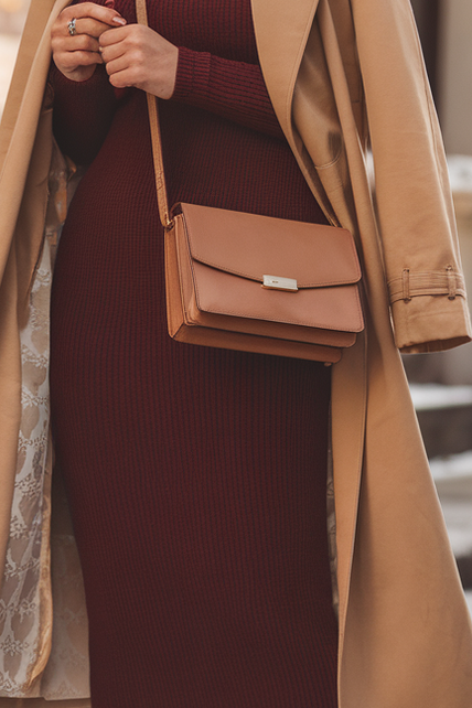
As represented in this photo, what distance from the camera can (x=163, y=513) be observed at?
509 cm

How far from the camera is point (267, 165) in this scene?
16.8 feet

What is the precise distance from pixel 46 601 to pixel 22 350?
0.39m

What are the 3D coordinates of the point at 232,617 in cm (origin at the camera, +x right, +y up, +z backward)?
(-1, -37, -508)

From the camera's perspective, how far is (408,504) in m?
5.12

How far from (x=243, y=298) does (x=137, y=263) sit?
1.20 feet

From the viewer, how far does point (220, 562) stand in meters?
5.07

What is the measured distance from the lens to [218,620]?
5088mm

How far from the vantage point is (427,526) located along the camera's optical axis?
16.9 ft

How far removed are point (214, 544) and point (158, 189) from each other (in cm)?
51

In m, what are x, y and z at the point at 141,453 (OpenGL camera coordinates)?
(-0.13, -0.14, -5.08)

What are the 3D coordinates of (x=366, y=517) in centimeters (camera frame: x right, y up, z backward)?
(19, -23, -513)

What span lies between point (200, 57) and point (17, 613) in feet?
3.09

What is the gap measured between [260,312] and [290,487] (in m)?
0.42

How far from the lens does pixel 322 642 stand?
201 inches

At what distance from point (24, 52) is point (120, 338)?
1.88 ft

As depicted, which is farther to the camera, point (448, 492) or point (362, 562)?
point (448, 492)

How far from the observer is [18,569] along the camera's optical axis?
5.35 metres

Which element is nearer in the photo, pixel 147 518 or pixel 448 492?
pixel 147 518

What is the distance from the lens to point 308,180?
506 cm
